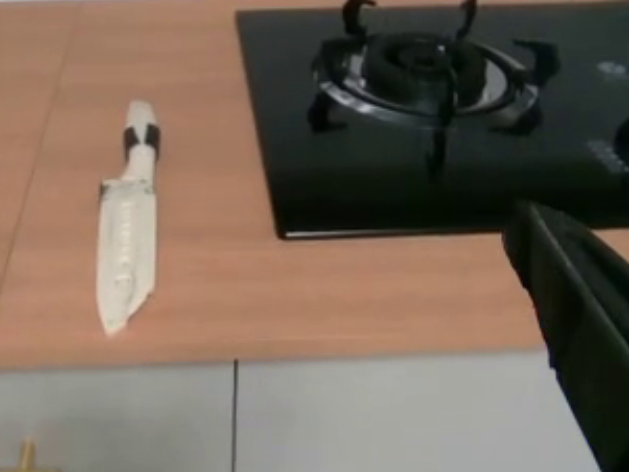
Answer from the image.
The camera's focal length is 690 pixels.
Prompt: Determine whether the knife near x=128, y=239 or the spot at x=521, y=24 is closer to the camera.
Response: The knife near x=128, y=239.

Prompt: Would you say the spot at x=301, y=234 sits under 100 cm away from the camera?
Response: Yes.

Prompt: For this image, determine the depth of the spot at x=34, y=195. Report lengths in centimetres.
Response: Around 51 cm.

Prompt: how far apart the spot at x=34, y=195 and the knife near x=128, y=239
Report lengths in centimetres.
Response: Around 11 cm.

Prompt: Let me know the depth of the spot at x=207, y=232. Report lengths in centimetres.
Response: Around 50 cm.

Prompt: Tell me how far it is between the spot at x=207, y=232 and the spot at x=322, y=46. Report lengths in centimetres.
Response: Around 30 cm.

